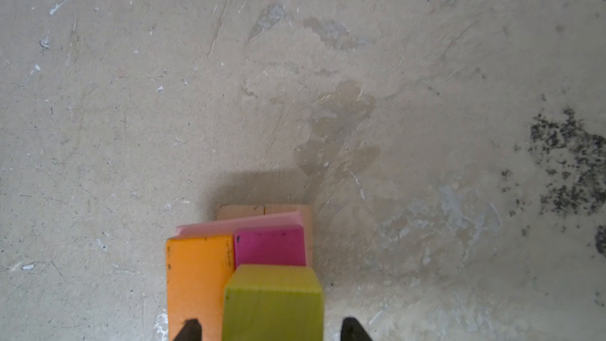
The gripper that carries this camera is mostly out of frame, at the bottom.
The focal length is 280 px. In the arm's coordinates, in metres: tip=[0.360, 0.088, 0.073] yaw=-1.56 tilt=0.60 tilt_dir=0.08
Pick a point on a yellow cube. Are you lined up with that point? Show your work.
Yellow cube: at (273, 338)
Going straight down, the gripper lands at: (266, 336)
Gap right in the picture ≈ 0.002 m
Gap up in the picture ≈ 0.004 m
Picture right, in the arm's axes = (cos(yaw), sin(yaw)) = (cos(-1.56), sin(-1.56)) = (0.011, -1.000)
Picture up, in the arm's axes = (-sin(yaw), cos(yaw)) = (1.000, 0.011)
Move = gap right × picture right + gap up × picture up = 0.002 × (0.011, -1.000) + 0.004 × (1.000, 0.011) = (0.004, -0.002) m
New position = tip + move = (0.360, 0.088) + (0.004, -0.002) = (0.364, 0.086) m
Distance to move = √(0.004² + (-0.002)²) = 0.004 m
Lined up (within 0.02 m)? 0.004 < 0.02, so yes
